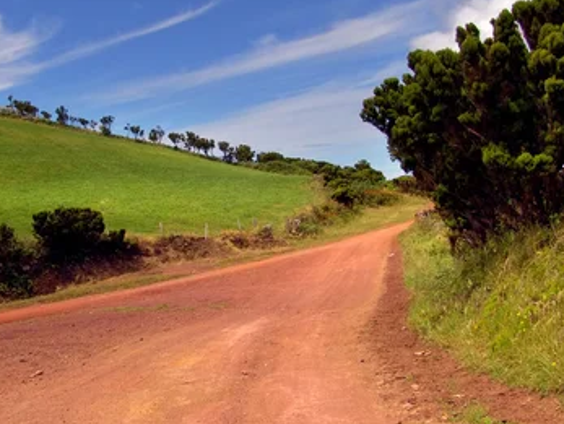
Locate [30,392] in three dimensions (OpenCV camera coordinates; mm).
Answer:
(-3208, 2305, 8298)

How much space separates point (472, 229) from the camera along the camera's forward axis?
1367cm

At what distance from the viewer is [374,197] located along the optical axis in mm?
56653

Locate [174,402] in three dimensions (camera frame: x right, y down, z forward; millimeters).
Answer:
(-1184, 2084, 7332)

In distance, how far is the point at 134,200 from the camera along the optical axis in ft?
143

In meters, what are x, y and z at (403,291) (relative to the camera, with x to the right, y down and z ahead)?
(2.69, 1.77, 15.50)

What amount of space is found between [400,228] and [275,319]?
26.6 m

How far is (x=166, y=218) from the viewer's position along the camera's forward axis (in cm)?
3798

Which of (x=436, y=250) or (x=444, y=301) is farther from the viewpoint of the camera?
(x=436, y=250)

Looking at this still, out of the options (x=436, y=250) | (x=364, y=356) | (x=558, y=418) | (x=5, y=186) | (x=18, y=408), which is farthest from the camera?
(x=5, y=186)

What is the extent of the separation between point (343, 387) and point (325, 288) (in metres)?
10.2

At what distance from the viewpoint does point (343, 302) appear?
14869 mm

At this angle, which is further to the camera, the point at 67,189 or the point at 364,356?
the point at 67,189

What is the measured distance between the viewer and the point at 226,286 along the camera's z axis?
20065 mm

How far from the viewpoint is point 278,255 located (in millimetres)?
29972

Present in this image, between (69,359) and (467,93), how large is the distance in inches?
299

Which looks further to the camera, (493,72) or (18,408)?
(493,72)

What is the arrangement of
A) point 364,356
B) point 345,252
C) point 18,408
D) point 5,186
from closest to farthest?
1. point 18,408
2. point 364,356
3. point 345,252
4. point 5,186

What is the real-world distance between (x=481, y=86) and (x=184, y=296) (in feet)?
34.3

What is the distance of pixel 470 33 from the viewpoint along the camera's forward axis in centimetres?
1125

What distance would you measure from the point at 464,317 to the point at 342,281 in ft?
31.1

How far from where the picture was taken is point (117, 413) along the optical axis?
7.02 m

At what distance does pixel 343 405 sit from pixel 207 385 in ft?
6.08
